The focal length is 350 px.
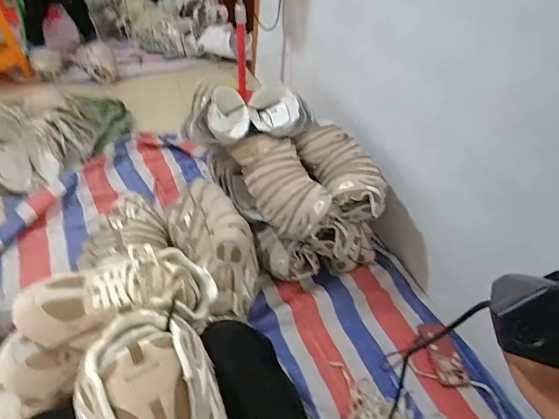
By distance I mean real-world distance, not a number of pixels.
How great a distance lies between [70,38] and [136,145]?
1.11 meters

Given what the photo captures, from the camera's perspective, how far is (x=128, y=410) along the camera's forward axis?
34.7cm

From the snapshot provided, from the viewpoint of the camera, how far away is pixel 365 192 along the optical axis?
0.88 meters

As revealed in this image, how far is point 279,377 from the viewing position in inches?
21.24

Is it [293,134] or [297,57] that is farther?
[297,57]

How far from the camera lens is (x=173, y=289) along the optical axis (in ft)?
1.60

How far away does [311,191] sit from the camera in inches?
33.79

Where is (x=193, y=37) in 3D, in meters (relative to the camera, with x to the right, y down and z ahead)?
(-0.546, -1.086, 2.208)

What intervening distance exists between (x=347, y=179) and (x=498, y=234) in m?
0.34

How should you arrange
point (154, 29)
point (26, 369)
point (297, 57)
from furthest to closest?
point (154, 29) → point (297, 57) → point (26, 369)

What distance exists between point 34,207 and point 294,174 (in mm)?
814

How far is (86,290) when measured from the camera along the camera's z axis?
18.47 inches

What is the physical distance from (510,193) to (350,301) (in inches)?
20.24

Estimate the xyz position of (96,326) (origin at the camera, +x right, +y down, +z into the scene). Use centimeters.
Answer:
(-23.8, 15.2, 45.7)

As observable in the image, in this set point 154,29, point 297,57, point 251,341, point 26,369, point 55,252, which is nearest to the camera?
point 26,369

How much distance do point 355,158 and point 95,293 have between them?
70.2cm

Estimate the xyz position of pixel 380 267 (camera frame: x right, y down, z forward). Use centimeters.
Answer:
(29.7, 17.0, 106.1)

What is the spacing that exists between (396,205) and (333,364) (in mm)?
483

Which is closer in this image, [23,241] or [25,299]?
[25,299]

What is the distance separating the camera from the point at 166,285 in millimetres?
488

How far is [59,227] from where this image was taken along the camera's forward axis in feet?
3.55

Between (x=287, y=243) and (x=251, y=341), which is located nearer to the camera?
(x=251, y=341)

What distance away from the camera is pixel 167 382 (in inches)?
14.39
